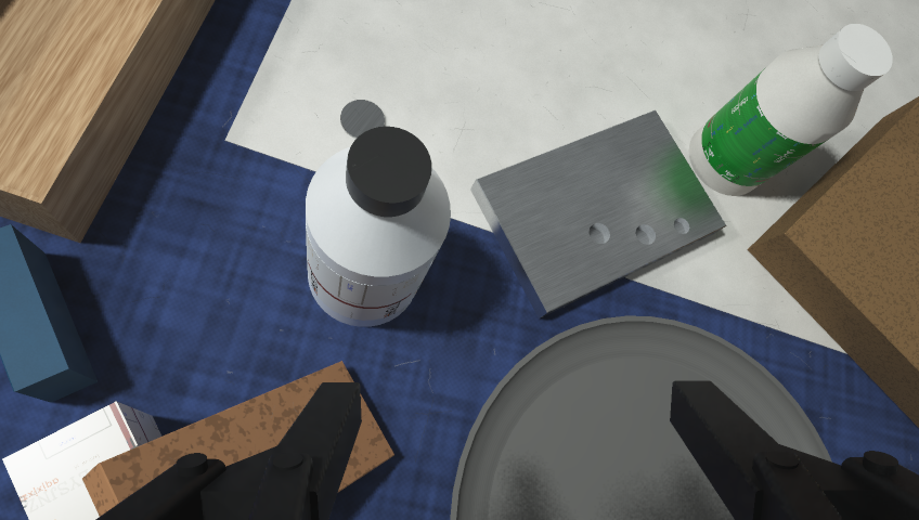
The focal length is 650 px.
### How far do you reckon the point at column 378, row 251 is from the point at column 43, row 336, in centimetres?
15 centimetres

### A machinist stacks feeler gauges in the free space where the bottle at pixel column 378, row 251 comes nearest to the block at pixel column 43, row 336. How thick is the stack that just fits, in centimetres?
11 centimetres

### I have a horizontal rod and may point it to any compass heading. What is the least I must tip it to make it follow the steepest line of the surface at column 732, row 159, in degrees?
90°

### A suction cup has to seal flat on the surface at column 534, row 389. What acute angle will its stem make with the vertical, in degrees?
22°

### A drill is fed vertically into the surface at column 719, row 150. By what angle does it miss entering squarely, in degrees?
90°

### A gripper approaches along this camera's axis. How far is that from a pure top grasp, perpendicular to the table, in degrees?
22°

